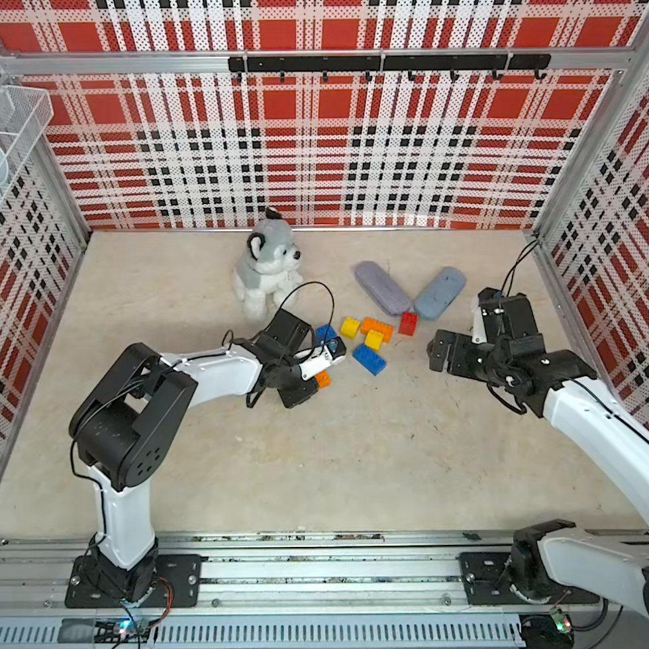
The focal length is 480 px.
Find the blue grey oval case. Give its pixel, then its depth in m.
(448, 283), 1.090 m
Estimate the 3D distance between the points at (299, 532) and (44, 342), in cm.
69.1
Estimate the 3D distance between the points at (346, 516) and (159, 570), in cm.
30.8
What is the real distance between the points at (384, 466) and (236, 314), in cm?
43.6
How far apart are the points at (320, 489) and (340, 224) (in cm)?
67.9
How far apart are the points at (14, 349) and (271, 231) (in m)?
0.574
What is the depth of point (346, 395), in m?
0.960
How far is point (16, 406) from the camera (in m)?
0.985
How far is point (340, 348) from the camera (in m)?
0.858
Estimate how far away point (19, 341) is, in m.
1.004
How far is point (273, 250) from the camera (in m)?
0.941
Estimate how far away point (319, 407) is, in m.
0.938
